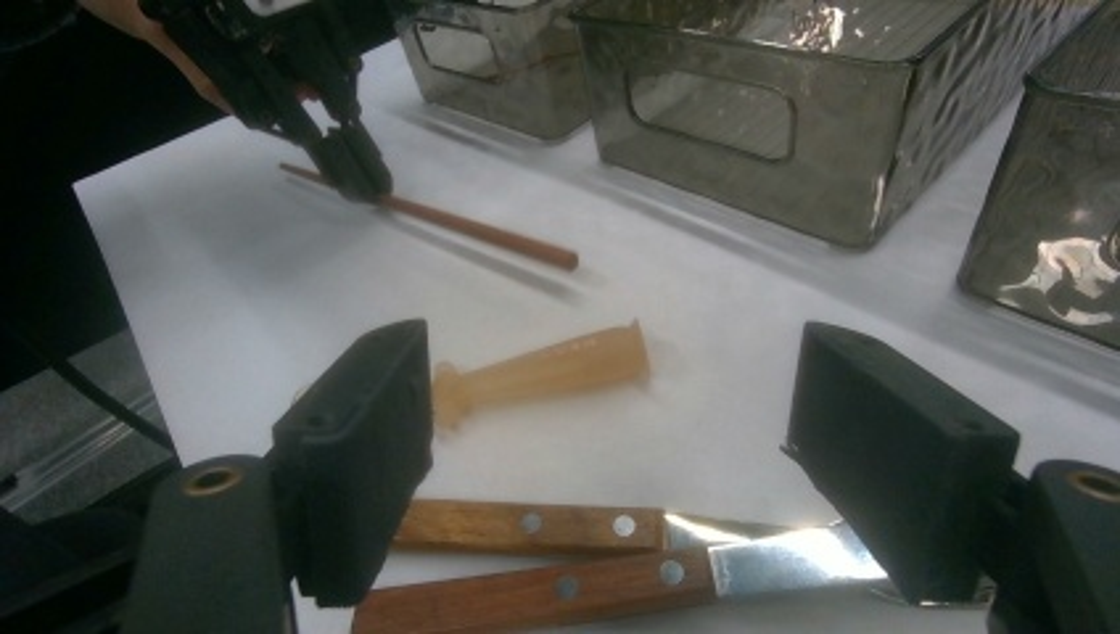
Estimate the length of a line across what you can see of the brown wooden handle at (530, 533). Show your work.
Real span ≈ 1.3 cm
Endpoints: (530, 553), (532, 506)
Span in pixels = √((532 - 530)² + (553 - 506)²) = 47 px
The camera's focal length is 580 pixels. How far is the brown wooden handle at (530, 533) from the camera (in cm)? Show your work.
Depth = focal length · real span / span in pixels = 580 · 1.3 / 47 = 16.0 cm
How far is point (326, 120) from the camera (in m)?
0.429
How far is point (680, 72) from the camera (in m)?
0.234
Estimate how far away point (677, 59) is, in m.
0.230
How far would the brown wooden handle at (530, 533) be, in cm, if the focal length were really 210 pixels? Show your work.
Depth = focal length · real span / span in pixels = 210 · 1.3 / 47 = 5.8 cm
